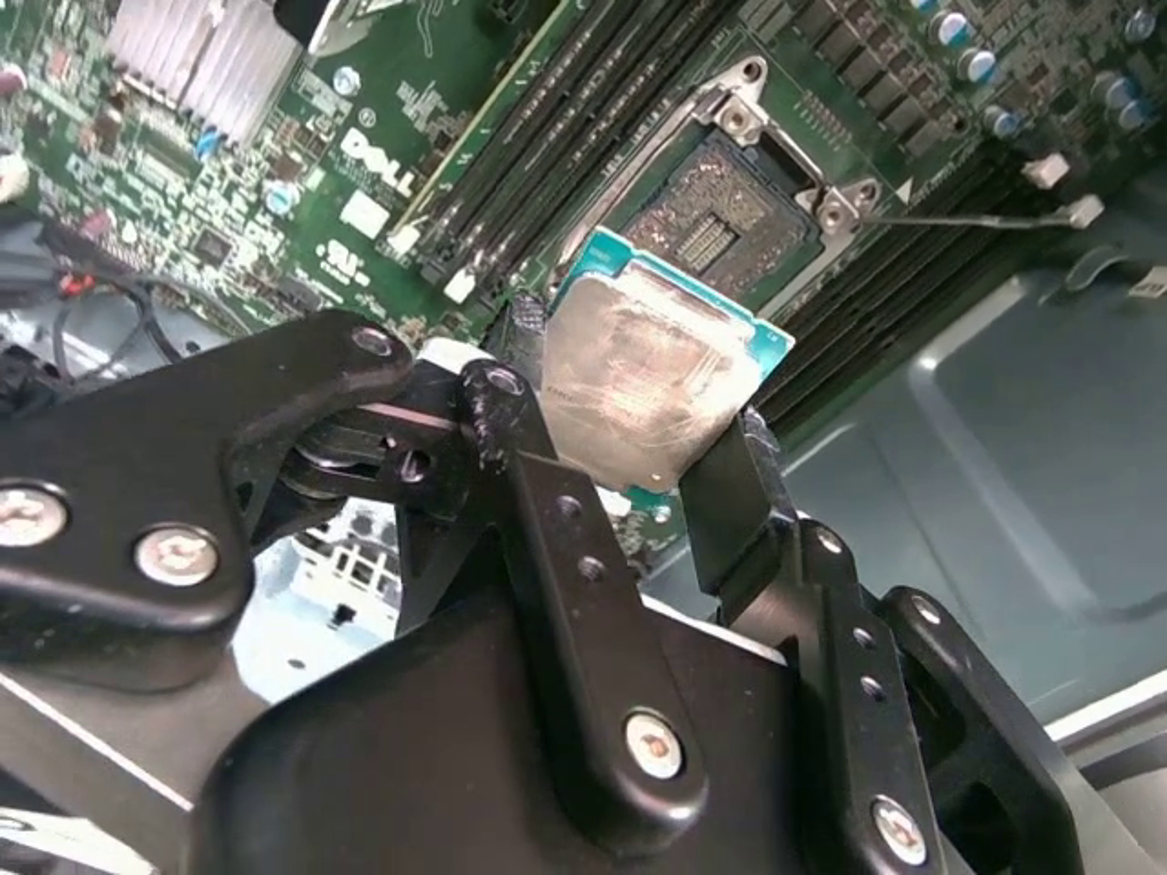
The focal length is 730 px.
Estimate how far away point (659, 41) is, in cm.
21.3
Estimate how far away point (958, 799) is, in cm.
9.6
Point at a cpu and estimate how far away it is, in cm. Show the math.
Pixel: (642, 380)
Edges: (548, 320), (726, 427)
Size in pixels = sqrt((726 - 548)^2 + (427 - 320)^2) = 208 px
True size: about 4.2 cm
Depth = focal length * true size / size in pixels = 730 * 4.2 / 208 = 14.7 cm
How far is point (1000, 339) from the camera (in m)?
0.25
